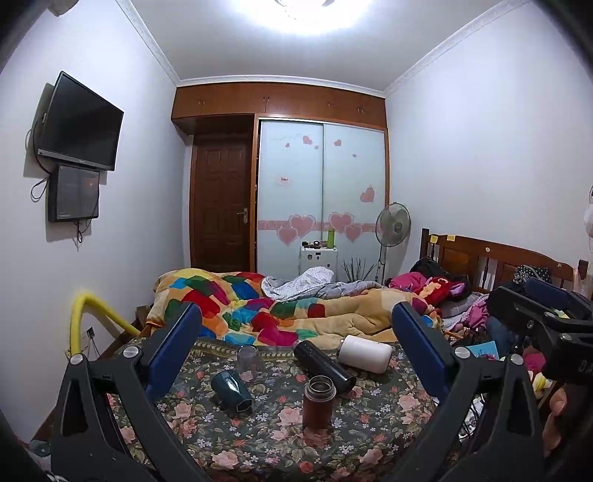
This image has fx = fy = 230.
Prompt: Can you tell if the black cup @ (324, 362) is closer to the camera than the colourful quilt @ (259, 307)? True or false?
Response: True

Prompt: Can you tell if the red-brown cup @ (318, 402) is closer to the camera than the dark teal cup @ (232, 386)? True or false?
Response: True

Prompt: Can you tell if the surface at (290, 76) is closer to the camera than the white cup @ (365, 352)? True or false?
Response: False

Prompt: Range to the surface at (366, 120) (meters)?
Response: 2.363 meters

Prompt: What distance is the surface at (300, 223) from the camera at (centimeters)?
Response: 244.5 centimeters

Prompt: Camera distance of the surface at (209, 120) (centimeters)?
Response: 227.0 centimeters

